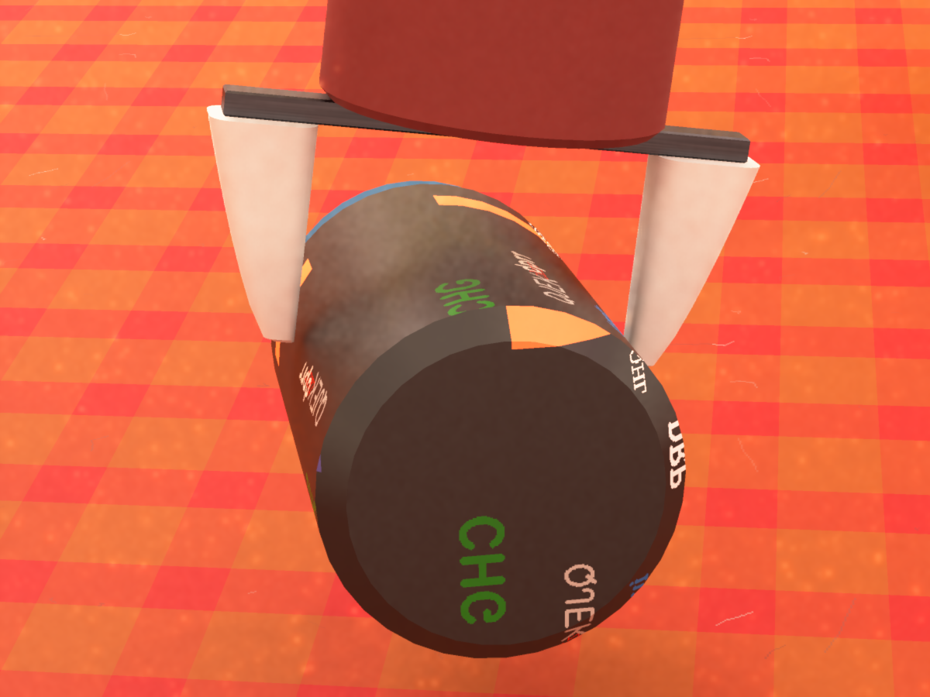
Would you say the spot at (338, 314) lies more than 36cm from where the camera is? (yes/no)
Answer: yes
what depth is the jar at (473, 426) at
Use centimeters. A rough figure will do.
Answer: In this image, the depth of the jar at (473, 426) is roughly 46cm.
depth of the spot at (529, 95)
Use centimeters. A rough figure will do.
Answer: The distance between the lens and the spot at (529, 95) is 47cm.
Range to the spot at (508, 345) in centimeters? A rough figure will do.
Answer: The spot at (508, 345) appears at a camera distance of 45cm.
